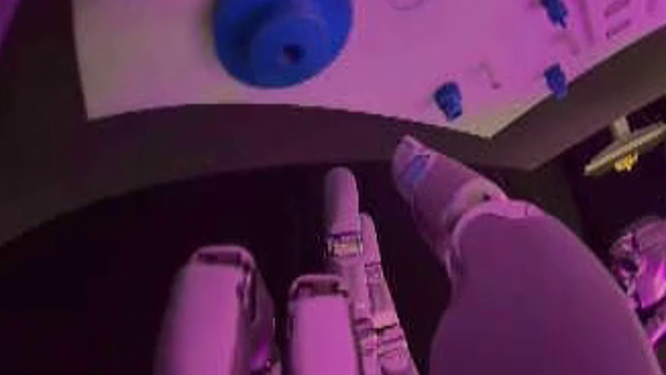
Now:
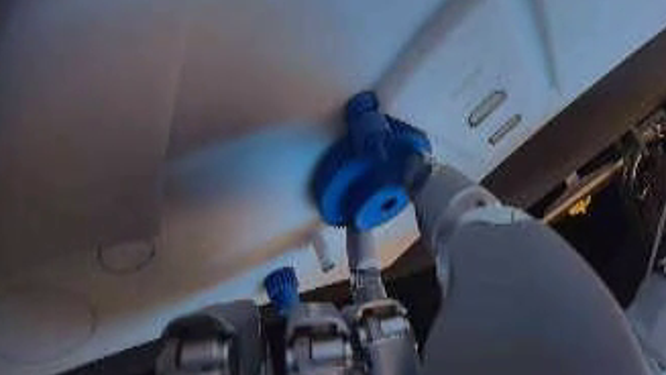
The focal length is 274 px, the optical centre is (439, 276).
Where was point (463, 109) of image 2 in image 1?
[607, 1]
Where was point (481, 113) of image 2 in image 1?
[614, 7]
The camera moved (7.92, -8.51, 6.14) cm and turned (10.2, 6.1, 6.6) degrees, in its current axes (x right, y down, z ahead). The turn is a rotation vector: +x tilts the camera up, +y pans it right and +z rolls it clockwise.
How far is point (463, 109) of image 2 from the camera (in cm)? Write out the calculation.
Match in image 1: (607, 1)
Lens distortion: too large to triangulate
Depth by eye ≈ 12.1 cm
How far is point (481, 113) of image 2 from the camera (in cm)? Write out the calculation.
Match in image 1: (614, 7)
Lens distortion: too large to triangulate
Depth by eye ≈ 13.3 cm
